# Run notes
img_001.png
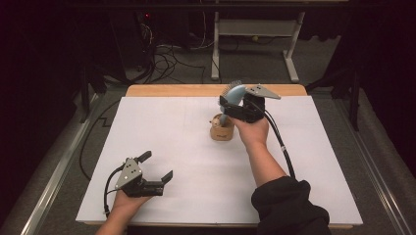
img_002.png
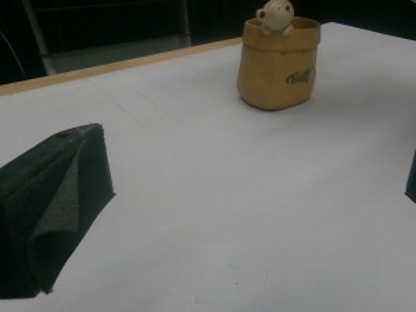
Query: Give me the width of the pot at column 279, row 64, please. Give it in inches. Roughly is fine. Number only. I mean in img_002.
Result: 3
